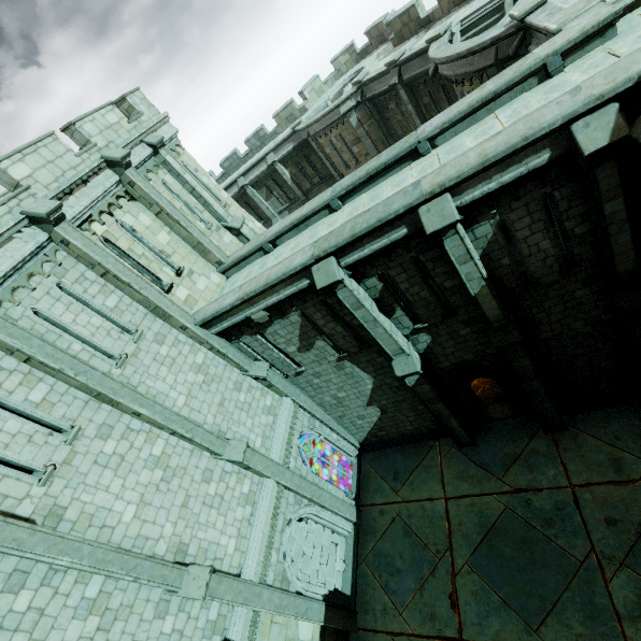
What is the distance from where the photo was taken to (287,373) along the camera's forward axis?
14023mm

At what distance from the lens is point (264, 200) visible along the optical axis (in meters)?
31.5

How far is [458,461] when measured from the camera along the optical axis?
13.9 m

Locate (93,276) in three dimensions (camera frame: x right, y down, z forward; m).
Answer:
(-6.74, -1.31, 10.31)

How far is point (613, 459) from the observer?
10.9 metres

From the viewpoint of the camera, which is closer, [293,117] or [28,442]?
[28,442]

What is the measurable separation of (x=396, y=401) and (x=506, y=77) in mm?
11154

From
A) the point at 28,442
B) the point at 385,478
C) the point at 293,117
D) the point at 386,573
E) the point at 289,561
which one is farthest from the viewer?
the point at 293,117

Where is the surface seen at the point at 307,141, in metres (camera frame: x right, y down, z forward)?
(-1.06, -14.38, 27.28)

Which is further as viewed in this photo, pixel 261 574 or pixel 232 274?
pixel 232 274

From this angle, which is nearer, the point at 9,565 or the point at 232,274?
the point at 9,565

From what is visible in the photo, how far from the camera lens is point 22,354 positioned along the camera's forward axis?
8.04 m

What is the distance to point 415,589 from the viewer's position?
40.1 ft

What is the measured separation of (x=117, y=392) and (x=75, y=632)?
4.97 m

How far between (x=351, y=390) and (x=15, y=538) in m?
10.4

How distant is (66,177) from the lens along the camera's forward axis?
10463mm

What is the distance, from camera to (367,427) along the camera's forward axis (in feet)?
52.1

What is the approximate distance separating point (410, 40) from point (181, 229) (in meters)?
18.9

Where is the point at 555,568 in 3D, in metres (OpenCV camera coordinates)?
(7.02, 7.38, 10.30)

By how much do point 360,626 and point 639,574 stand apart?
8.90m

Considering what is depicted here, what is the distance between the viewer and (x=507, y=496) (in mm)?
12163

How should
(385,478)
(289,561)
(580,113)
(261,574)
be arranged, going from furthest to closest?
(385,478) > (289,561) > (261,574) > (580,113)

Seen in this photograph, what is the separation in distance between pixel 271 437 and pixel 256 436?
72 centimetres
